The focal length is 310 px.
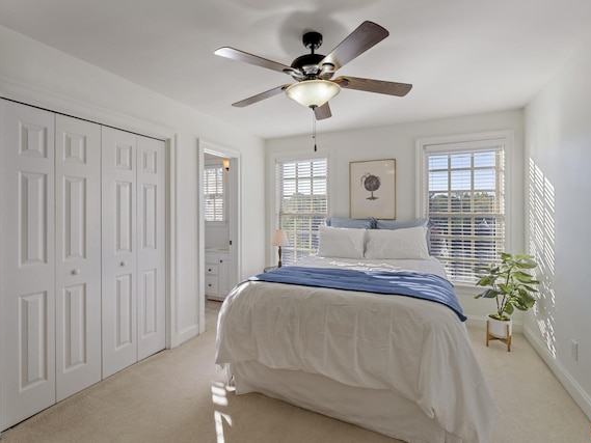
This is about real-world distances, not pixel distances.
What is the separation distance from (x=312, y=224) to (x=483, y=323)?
8.38ft

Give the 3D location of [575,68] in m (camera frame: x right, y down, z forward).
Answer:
(2.12, -1.15, 2.32)

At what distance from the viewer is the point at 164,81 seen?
9.23ft

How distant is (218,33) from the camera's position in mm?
2091

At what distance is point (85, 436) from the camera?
1.96 m

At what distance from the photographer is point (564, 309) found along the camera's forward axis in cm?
250

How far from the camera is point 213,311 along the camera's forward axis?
14.6 feet

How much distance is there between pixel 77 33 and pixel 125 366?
267 cm

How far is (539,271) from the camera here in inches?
121

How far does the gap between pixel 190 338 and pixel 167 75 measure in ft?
8.85

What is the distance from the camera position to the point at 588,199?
214 cm

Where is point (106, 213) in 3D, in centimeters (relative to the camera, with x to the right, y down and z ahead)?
(-161, -7, 266)

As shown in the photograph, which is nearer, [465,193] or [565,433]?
[565,433]

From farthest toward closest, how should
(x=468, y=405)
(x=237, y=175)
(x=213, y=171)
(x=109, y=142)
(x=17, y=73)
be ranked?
(x=213, y=171)
(x=237, y=175)
(x=109, y=142)
(x=17, y=73)
(x=468, y=405)

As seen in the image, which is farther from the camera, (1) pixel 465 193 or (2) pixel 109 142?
(1) pixel 465 193

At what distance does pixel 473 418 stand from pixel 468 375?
0.21 meters

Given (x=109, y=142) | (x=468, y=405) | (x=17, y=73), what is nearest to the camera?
(x=468, y=405)

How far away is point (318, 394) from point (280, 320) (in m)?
0.55

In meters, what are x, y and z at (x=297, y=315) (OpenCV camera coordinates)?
(0.02, 0.65, 2.14)

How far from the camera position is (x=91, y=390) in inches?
97.0

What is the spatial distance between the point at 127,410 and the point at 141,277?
115 centimetres

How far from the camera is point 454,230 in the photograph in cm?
391

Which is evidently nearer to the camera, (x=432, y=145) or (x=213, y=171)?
(x=432, y=145)
